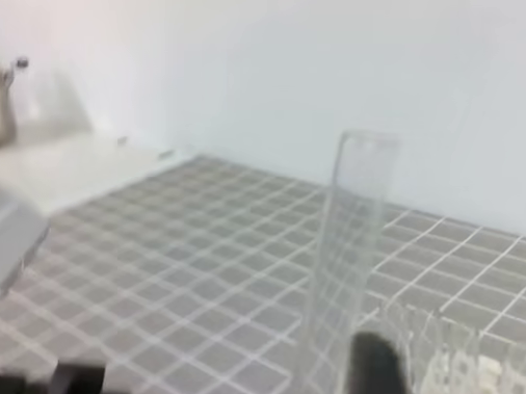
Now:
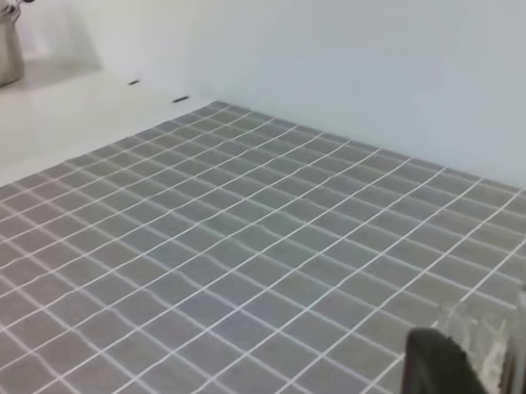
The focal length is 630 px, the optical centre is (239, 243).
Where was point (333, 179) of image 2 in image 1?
[306, 220]
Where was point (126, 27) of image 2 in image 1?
[113, 90]
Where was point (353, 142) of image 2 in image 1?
[324, 188]
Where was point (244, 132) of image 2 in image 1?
[225, 182]
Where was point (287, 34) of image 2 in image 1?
[262, 91]
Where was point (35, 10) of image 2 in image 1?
[29, 76]
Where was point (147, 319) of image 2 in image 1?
[129, 349]
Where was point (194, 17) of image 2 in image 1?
[177, 78]
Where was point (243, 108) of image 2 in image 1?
[224, 161]
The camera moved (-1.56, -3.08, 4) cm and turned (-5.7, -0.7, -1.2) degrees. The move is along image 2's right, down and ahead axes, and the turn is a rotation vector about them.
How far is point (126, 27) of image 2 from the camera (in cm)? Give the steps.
Same point in image 1: (113, 90)
Lens distortion: small
With the camera's turn undone = (113, 90) rotated by (5.7, 0.7, 1.2) degrees = (121, 20)
Disparity in y = 20 - 27 = -7 px, too small to triangulate
Estimated depth ~ 115.2 cm
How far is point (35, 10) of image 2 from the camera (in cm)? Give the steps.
Same point in image 1: (29, 76)
Lens distortion: small
With the camera's turn undone = (29, 76) rotated by (5.7, 0.7, 1.2) degrees = (35, 3)
Disparity in y = 3 - 10 = -7 px, too small to triangulate
Estimated depth ~ 135.7 cm
